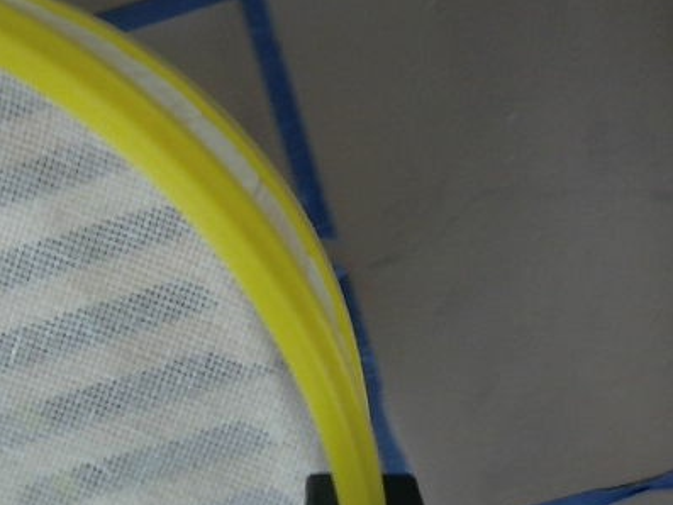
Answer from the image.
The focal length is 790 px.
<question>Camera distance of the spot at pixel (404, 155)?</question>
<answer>approximately 0.303m</answer>
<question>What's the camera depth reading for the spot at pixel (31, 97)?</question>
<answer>approximately 0.142m</answer>
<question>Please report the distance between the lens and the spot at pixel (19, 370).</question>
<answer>approximately 0.163m</answer>
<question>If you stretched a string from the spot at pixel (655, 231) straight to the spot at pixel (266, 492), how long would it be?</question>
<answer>approximately 0.208m</answer>
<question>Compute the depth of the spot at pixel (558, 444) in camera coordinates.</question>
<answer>approximately 0.320m</answer>
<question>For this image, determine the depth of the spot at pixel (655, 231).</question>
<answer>approximately 0.309m</answer>
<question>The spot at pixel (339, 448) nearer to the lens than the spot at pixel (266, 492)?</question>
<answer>yes</answer>
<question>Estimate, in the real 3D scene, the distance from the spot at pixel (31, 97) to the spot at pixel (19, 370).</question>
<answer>approximately 0.058m</answer>
